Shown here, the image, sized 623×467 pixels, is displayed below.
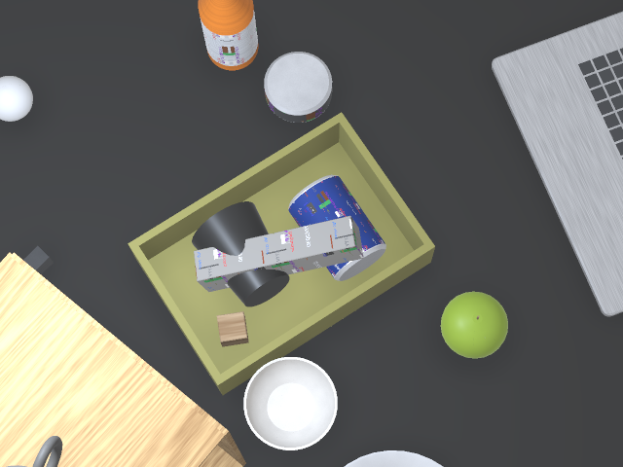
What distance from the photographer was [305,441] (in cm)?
162.0

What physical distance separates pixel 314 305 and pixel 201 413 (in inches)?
13.93

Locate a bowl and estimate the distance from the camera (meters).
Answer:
(290,403), 1.648 meters

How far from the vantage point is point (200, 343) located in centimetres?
159.7

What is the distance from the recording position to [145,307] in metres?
1.686

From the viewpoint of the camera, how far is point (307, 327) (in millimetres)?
1600

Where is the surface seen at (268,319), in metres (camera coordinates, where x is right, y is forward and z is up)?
(-0.052, 1.677, -0.104)

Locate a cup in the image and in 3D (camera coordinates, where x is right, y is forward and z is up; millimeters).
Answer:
(232, 242), at (-92, 1614, -11)

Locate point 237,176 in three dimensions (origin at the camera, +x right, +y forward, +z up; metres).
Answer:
(-0.089, 1.650, 0.068)

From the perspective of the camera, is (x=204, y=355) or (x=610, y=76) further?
(x=610, y=76)

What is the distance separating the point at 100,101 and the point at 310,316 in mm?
385

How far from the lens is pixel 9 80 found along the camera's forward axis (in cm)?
171.1

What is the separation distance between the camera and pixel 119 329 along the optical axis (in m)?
1.679

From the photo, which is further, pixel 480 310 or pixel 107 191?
pixel 107 191

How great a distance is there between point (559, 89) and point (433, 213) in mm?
225

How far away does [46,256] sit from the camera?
5.500 ft

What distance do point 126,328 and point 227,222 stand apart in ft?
0.621

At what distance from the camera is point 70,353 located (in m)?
1.375
